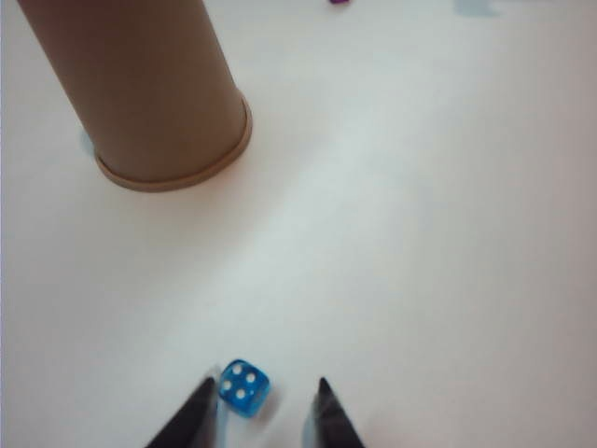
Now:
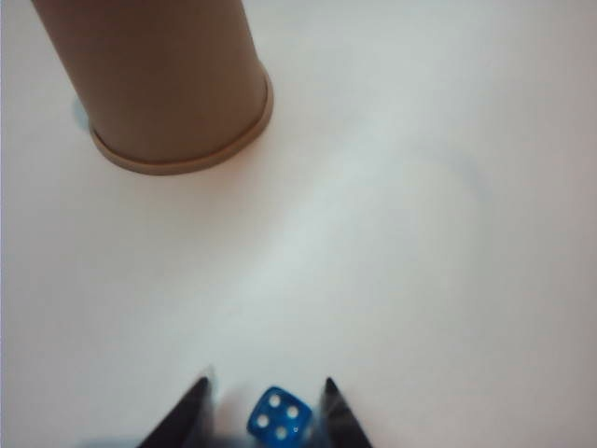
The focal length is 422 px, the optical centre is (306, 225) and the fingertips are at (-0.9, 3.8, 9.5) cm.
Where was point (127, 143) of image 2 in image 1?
[125, 166]
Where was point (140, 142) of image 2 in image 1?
[136, 165]
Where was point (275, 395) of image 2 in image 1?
[239, 365]
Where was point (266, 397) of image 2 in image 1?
[231, 368]
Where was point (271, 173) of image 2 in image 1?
[249, 188]
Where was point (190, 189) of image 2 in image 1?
[179, 204]
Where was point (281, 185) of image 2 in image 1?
[256, 199]
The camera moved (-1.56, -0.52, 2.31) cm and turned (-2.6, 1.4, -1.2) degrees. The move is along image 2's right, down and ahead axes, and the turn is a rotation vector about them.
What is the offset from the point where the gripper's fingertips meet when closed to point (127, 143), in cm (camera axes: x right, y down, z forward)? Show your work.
Match in image 1: (125, 166)
Lens distortion: small
Corrected for the turn = (125, 166) rotated by (2.6, -1.4, 1.2) degrees = (113, 142)
Parallax in x = 113 − 127 = -14 px
Pixels from centre = 113 − 306 = -193 px
Depth = (focal length × move right − pixels from centre × move ahead) ÷ parallax = (422 × (-1.56) − (-193) × 2.31) ÷ (-14) = (-658.32 − (-445.83)) ÷ (-14) = -212.49 ÷ (-14) = 15.2 cm
Right of the camera = (x − centre x) × depth ÷ focal length = (127 − 306) × 15.2 ÷ 422 = -6.4 cm
Down from the camera = (y − centre y) × depth ÷ focal length = (143 − 225) × 15.2 ÷ 422 = -3.0 cm
Offset = (right, down, depth) − fingertips = (-6.4, -3.0, 15.2) − (-0.9, 3.8, 9.5) = (-5.5, -6.8, 5.7) cm
Is that point where the fingertips would close? no
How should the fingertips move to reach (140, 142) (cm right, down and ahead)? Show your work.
Match in image 1: (136, 165)
Lens distortion: small
Corrected for the turn = (136, 165) rotated by (2.6, -1.4, 1.2) degrees = (124, 141)
Parallax in x = 124 − 140 = -16 px
Pixels from centre = 124 − 306 = -182 px
Depth = (focal length × move right − pixels from centre × move ahead) ÷ parallax = (422 × (-1.56) − (-182) × 2.31) ÷ (-16) = (-658.32 − (-420.42)) ÷ (-16) = -237.9 ÷ (-16) = 14.9 cm
Right of the camera = (x − centre x) × depth ÷ focal length = (140 − 306) × 14.9 ÷ 422 = -5.9 cm
Down from the camera = (y − centre y) × depth ÷ focal length = (142 − 225) × 14.9 ÷ 422 = -2.9 cm
Offset = (right, down, depth) − fingertips = (-5.9, -2.9, 14.9) − (-0.9, 3.8, 9.5) = (-5.0, -6.7, 5.4) cm
Is that point where the fingertips would close? no
